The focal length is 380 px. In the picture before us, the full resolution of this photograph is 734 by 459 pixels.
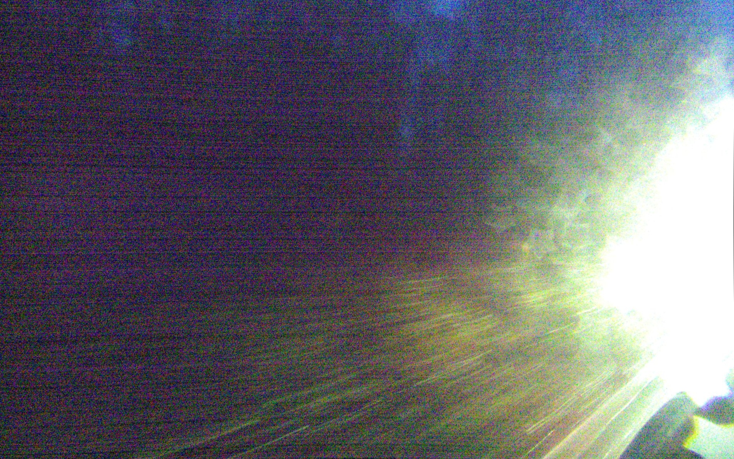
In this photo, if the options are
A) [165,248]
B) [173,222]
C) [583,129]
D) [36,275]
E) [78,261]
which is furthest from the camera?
[583,129]

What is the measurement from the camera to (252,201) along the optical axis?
5.72 meters

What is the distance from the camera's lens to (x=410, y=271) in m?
4.75

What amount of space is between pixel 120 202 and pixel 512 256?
5.74 m

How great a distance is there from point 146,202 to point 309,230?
1.98m

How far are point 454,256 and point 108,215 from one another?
4356mm

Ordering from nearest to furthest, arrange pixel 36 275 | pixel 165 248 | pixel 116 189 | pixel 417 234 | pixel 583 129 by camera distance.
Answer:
1. pixel 36 275
2. pixel 165 248
3. pixel 116 189
4. pixel 417 234
5. pixel 583 129

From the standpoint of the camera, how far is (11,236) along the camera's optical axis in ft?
9.96

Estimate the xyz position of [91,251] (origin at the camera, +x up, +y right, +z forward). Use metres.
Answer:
(-0.22, -2.29, 3.22)

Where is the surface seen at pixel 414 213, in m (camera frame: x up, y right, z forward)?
(0.22, 0.99, 7.26)

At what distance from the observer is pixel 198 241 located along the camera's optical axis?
12.6 feet

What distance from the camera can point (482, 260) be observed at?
5.90 metres

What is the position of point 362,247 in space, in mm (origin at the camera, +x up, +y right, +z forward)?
(-274, 12, 4870)

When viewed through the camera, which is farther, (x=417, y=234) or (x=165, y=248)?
(x=417, y=234)

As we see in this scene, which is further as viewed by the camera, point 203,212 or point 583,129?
point 583,129

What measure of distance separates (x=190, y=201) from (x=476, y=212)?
6.42 m

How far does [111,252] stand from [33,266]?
52 cm

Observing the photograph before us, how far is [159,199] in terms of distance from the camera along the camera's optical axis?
490cm

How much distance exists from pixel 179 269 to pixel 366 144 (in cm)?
645

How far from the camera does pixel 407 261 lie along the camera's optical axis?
16.2ft

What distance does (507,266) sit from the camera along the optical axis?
19.8 feet

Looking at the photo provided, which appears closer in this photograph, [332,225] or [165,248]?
[165,248]

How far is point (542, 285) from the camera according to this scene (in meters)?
5.96
